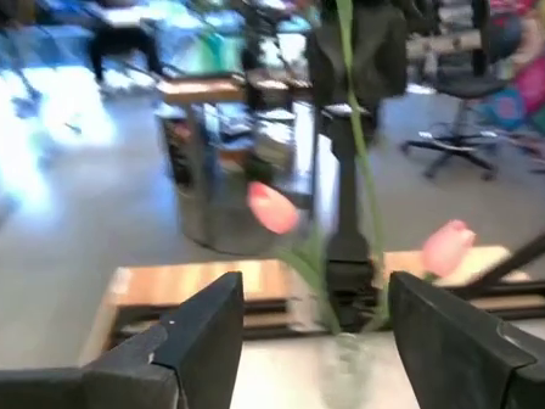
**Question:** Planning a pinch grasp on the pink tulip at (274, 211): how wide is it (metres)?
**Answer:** Close to 0.031 metres.

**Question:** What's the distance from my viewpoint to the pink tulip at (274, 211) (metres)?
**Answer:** 0.353 metres, roughly.

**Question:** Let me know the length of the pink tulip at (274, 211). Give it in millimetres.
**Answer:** Estimated 54 millimetres.

